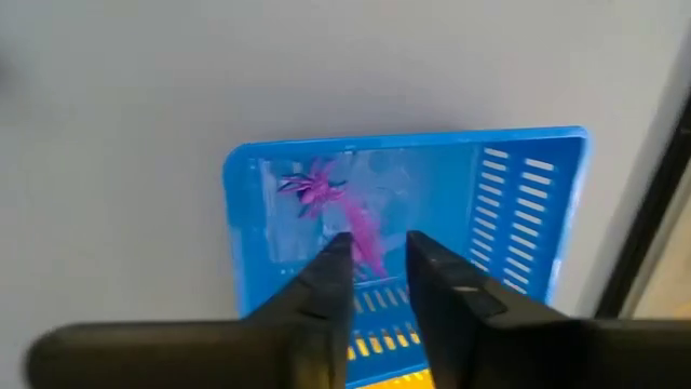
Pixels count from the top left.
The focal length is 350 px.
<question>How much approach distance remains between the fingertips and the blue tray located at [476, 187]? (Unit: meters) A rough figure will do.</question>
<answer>0.10 meters ahead.</answer>
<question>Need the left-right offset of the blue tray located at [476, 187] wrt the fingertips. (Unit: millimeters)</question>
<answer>Maybe 68 millimeters right.</answer>
